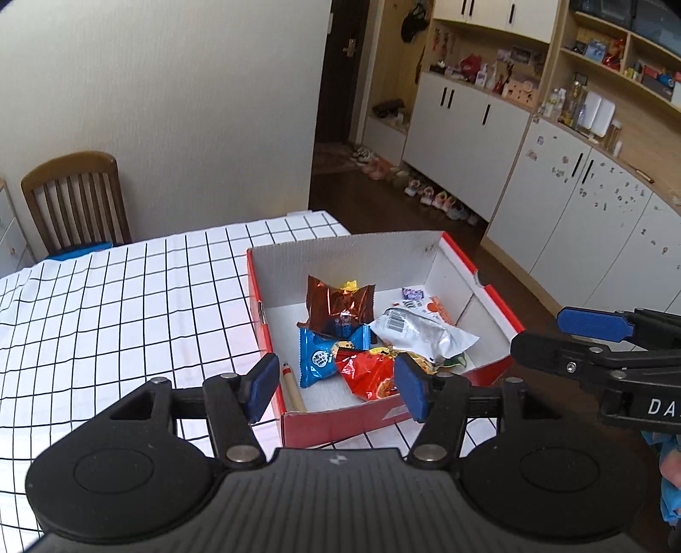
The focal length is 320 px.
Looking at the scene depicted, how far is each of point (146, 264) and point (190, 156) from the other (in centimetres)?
74.9

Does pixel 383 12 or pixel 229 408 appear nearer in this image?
pixel 229 408

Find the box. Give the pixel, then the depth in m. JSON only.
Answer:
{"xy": [496, 304], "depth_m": 0.356}

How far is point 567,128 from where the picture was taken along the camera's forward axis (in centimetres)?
123.5

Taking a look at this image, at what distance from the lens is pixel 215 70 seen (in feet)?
2.804

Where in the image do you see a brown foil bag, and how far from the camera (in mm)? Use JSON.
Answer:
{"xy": [340, 308], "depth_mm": 377}

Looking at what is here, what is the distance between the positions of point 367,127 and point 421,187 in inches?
36.38

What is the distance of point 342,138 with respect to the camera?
2989mm

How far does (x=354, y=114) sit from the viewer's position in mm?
2802

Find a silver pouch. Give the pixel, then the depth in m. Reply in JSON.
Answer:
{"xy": [421, 332], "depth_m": 0.379}

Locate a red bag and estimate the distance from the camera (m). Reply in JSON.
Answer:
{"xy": [367, 370], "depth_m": 0.325}

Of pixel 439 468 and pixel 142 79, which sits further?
pixel 142 79

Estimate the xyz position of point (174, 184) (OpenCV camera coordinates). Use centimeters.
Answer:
(-62.2, -38.2, 106.6)

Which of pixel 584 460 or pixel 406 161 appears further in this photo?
pixel 406 161

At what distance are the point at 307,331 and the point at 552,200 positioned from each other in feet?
5.630

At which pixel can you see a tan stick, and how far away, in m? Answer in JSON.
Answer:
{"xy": [293, 385], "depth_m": 0.352}

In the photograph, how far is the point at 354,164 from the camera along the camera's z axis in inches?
106.10

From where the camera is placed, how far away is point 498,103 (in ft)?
5.085

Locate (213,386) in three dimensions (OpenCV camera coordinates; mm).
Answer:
(-39, 32, 92)

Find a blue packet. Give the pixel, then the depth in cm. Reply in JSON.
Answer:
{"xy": [319, 355], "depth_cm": 35.1}

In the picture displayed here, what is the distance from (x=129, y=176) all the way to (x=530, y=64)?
241.0 cm

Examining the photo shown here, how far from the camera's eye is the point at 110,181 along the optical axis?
0.806 m

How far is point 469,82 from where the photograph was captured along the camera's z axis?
189.1 cm
